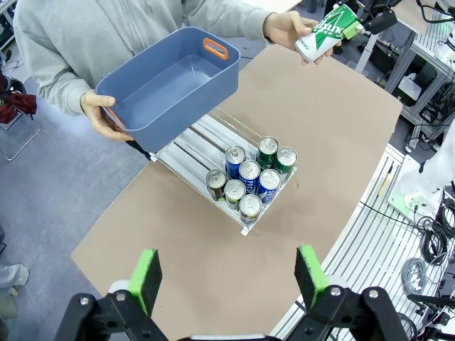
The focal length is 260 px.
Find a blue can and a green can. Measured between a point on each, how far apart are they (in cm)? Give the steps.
Blue can: pixel (269, 179), depth ~ 59.6 cm
Green can: pixel (267, 145), depth ~ 63.0 cm
Offset in the image plane ~ 8.2 cm
Depth offset = 63.0 - 59.6 = 3.4 cm
Distance = sqrt(offset in the image plane**2 + depth offset**2) = sqrt(8.2**2 + 3.4**2) = 8.9 cm
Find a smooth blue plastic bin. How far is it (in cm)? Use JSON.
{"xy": [179, 78], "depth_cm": 59.2}
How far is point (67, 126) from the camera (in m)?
1.933
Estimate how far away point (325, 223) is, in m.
0.691
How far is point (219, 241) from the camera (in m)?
0.686
